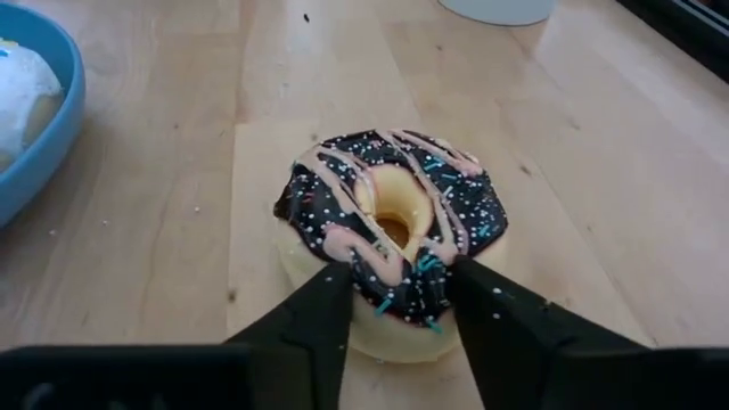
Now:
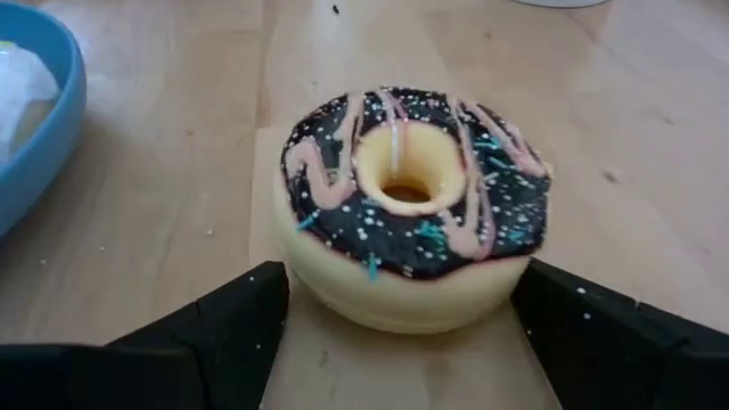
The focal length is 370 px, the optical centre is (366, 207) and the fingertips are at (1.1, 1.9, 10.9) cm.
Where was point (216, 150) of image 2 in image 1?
[200, 143]
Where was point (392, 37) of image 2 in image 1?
[357, 46]
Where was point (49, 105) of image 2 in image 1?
[53, 100]
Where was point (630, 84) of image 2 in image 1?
[552, 96]
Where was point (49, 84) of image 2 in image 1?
[53, 82]
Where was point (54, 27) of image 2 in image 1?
[52, 29]
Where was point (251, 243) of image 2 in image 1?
[231, 223]
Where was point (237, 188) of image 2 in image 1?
[219, 176]
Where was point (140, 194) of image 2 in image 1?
[132, 179]
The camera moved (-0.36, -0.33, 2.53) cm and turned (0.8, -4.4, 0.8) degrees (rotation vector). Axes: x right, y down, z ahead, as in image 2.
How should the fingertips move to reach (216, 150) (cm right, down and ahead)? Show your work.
Same point in image 1: (200, 143)
Lens distortion: small, but the point shifts too little to triangulate reliably
Estimated depth ≈ 13.2 cm
Right of the camera = (x - centre x) · depth / focal length = (216 - 366) · 13.2 / 370 = -5.4 cm
Down from the camera = (y - centre y) · depth / focal length = (150 - 207) · 13.2 / 370 = -2.0 cm
Offset = (right, down, depth) - fingertips = (-5.4, -2.0, 13.2) - (1.1, 1.9, 10.9) = (-6.5, -3.9, 2.3) cm
Would the fingertips close on that exact spot? no
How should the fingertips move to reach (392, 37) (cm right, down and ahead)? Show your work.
Same point in image 1: (357, 46)
Lens distortion: small
With the camera's turn undone = (357, 46) rotated by (-0.8, 4.4, -0.8) degrees = (383, 52)
Shift in y = 52 - 37 = 15 px
Pixels from centre = 52 - 207 = -155 px
Depth = (focal length · move down - pixels from centre · move ahead) / shift = (370 · (-0.33) - (-155) · 2.53) / 15 = (-122.1 - (-392.15)) / 15 = 270.05 / 15 = 18.0 cm
Right of the camera = (x - centre x) · depth / focal length = (392 - 366) · 18.0 / 370 = 1.3 cm
Down from the camera = (y - centre y) · depth / focal length = (37 - 207) · 18.0 / 370 = -8.3 cm
Offset = (right, down, depth) - fingertips = (1.3, -8.3, 18.0) - (1.1, 1.9, 10.9) = (0.2, -10.2, 7.1) cm
Would the fingertips close on that exact spot? no
